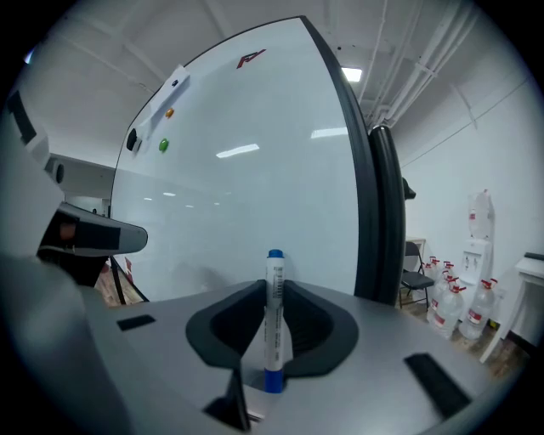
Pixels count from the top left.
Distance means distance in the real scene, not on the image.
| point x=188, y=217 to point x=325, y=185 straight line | 18.6 cm |
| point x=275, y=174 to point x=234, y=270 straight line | 11.8 cm |
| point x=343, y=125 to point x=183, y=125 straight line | 29.0 cm |
